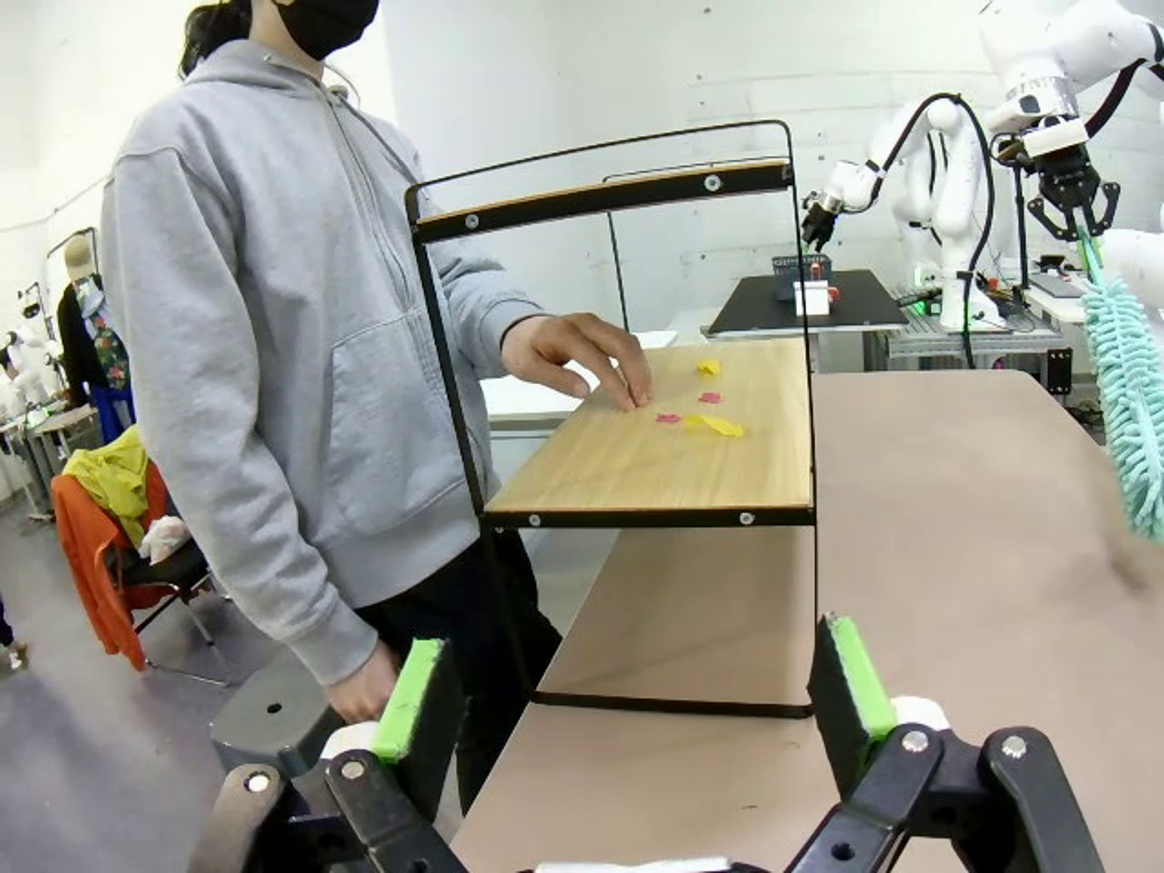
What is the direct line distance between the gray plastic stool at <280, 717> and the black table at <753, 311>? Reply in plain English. The gray plastic stool at <280, 717> and the black table at <753, 311> are 179.9 centimeters apart.
